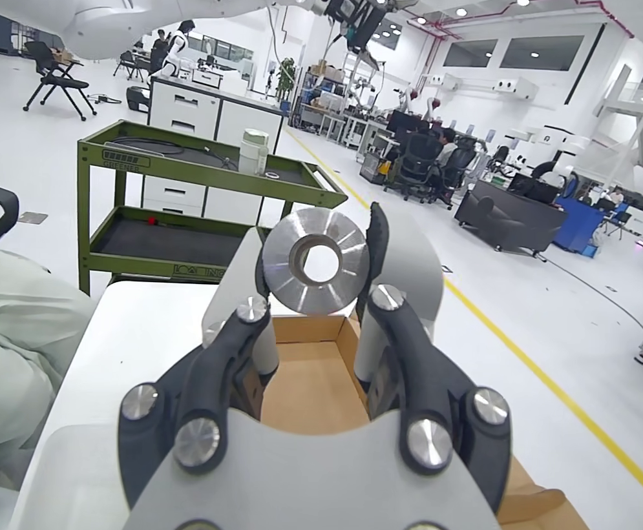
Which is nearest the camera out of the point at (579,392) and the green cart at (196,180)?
green cart at (196,180)
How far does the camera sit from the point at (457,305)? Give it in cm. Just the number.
212.7
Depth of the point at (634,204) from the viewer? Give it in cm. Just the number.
541.9
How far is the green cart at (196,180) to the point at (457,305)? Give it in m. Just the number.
1.890
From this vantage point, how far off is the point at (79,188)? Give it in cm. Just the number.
74.7
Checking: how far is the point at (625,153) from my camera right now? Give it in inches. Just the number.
196.9
